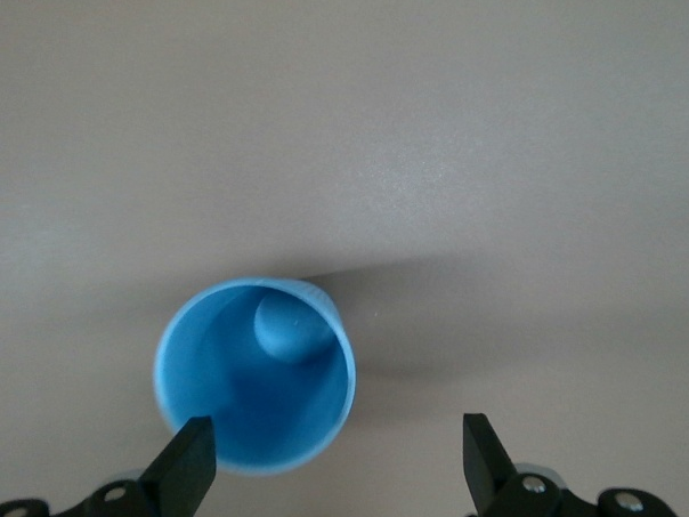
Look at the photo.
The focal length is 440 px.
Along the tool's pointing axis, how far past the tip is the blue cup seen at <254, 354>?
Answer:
11.2cm
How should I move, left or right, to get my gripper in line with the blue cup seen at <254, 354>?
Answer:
left
